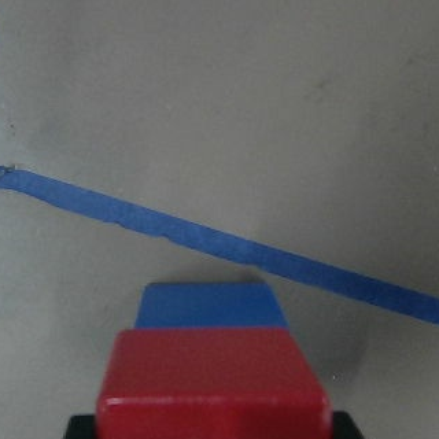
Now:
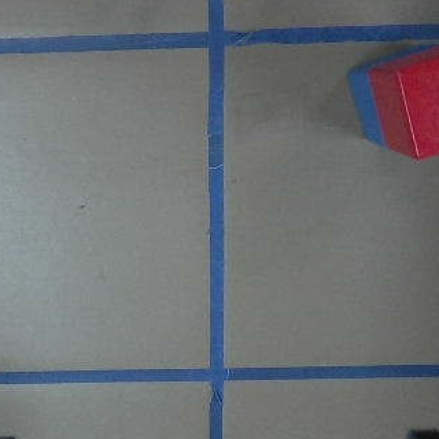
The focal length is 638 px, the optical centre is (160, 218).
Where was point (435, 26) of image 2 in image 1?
[305, 262]
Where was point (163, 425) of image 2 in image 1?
out of view
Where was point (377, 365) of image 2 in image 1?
out of view
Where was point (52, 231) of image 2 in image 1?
out of view
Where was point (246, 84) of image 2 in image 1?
out of view
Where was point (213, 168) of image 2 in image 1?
out of view
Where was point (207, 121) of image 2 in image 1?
out of view
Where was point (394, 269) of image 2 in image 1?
out of view
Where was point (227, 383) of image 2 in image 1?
out of view
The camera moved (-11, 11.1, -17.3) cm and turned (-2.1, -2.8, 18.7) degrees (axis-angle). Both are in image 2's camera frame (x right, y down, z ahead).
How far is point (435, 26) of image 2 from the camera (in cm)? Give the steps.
Match in image 1: (305, 262)
Lens distortion: small
With the camera's turn undone = (305, 262) rotated by (2.1, 2.8, -18.7) degrees = (340, 185)
Disparity in y = 185 - 26 = 159 px
Pixels from centre = 185 - 218 = -33 px
Depth = (focal length * move down - pixels from centre * move ahead) / disparity = (638 * 11.1 - (-33) * (-17.3)) / 159 = (7081.8 - 570.9) / 159 = 6510.9 / 159 = 40.9 cm
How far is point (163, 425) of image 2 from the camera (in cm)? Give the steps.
Match in image 1: out of view, so can't triangulate
Estimated depth ≈ 48.6 cm
